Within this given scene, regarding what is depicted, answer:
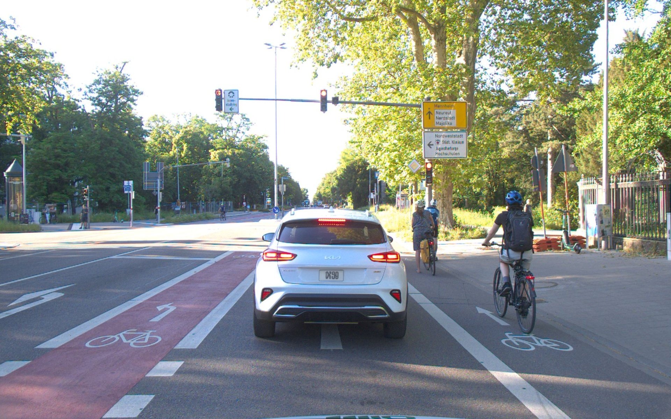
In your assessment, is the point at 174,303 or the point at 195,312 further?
the point at 174,303

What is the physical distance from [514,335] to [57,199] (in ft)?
196

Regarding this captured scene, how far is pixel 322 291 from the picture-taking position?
603cm

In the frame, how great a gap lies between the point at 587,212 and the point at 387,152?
9514 mm

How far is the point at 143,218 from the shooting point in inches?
2456

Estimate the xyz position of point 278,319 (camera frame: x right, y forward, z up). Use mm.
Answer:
(-685, 6132, -1172)

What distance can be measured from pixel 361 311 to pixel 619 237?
1272cm

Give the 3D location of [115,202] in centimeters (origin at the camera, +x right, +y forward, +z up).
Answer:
(-2463, 6166, 38)

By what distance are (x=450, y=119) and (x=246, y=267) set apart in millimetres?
11690

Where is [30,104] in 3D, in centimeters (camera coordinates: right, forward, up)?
(-1247, 2266, 390)

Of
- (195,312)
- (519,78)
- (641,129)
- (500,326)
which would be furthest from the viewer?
(519,78)

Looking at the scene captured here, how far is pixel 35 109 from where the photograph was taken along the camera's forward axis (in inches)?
951

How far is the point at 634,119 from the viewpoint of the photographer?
759 inches

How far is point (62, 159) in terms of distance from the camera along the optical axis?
192 ft

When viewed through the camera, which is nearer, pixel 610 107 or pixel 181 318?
pixel 181 318

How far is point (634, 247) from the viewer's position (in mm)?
15315

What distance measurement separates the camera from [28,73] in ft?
68.0

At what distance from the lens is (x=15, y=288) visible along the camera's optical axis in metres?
10.4

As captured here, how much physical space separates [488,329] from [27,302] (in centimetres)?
703

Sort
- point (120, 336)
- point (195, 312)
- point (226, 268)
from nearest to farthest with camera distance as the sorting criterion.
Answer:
point (120, 336)
point (195, 312)
point (226, 268)

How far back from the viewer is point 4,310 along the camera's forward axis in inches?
324

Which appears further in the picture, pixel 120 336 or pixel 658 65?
pixel 658 65

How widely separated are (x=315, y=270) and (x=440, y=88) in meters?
21.3
